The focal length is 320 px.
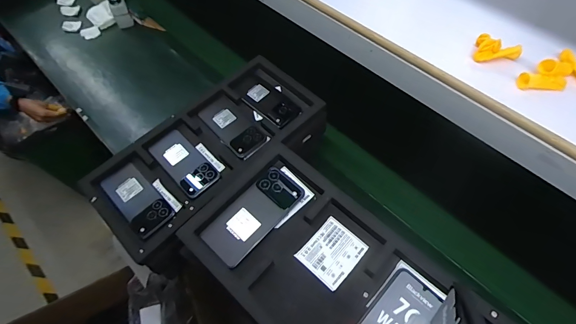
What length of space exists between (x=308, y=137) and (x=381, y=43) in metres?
0.293

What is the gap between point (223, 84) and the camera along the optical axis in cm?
75.7

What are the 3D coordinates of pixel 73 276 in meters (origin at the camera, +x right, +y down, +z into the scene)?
(-0.945, 0.502, 1.414)

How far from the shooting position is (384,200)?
34.89 inches

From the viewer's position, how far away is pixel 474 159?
2.633 ft

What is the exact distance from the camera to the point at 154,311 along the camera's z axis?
945 millimetres

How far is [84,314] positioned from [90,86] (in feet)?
2.291

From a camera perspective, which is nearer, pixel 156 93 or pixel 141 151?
pixel 141 151

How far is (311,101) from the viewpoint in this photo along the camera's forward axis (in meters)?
0.705

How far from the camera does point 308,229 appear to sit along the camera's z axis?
49.2cm

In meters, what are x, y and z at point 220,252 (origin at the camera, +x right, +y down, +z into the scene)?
(-0.099, 0.132, 0.469)

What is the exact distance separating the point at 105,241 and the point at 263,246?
136.0 cm

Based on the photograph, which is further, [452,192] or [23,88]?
[23,88]

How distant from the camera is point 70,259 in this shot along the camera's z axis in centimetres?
146.1

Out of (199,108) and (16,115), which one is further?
(16,115)

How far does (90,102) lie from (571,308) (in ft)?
4.505

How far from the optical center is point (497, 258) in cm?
79.4

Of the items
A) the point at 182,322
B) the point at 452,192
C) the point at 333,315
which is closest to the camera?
the point at 333,315

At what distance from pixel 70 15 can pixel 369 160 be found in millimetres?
1172

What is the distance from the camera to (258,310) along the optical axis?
16.50 inches

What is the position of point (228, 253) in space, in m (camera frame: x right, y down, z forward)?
(-0.087, 0.133, 0.469)

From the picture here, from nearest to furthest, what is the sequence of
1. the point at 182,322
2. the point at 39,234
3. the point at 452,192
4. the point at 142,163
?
1. the point at 142,163
2. the point at 452,192
3. the point at 182,322
4. the point at 39,234

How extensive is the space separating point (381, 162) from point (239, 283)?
57.3cm
